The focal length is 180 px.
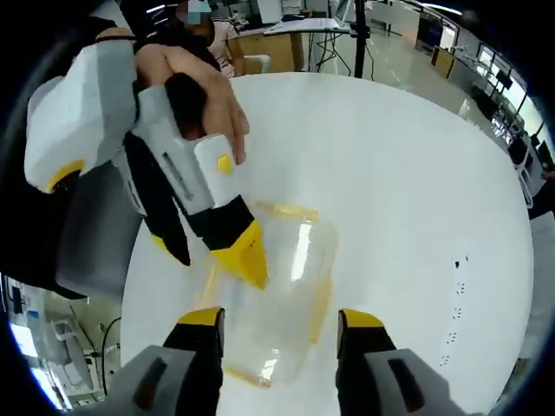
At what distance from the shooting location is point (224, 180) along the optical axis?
78 mm

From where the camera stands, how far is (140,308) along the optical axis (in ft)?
0.754

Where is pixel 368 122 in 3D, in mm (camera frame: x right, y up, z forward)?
(185, 205, 301)

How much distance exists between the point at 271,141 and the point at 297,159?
66mm

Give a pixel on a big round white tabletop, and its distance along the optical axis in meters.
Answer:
[391, 173], 0.255 meters

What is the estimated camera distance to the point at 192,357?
50 mm

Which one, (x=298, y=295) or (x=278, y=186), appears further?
(x=278, y=186)

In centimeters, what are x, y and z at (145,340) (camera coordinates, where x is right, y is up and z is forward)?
(-23.9, -21.1, 20.8)

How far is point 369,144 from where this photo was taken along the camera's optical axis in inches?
11.04

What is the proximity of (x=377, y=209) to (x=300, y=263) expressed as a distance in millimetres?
138

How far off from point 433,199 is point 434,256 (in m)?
0.099

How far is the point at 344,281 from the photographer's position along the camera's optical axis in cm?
21.4

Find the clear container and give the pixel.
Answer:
[277,289]

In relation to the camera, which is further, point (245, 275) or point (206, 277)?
point (206, 277)

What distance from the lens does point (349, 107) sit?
0.321 metres

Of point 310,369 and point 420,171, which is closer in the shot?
point 310,369

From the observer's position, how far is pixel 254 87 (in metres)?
0.395

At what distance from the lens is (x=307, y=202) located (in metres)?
0.257

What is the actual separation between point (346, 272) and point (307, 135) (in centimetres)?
24.0
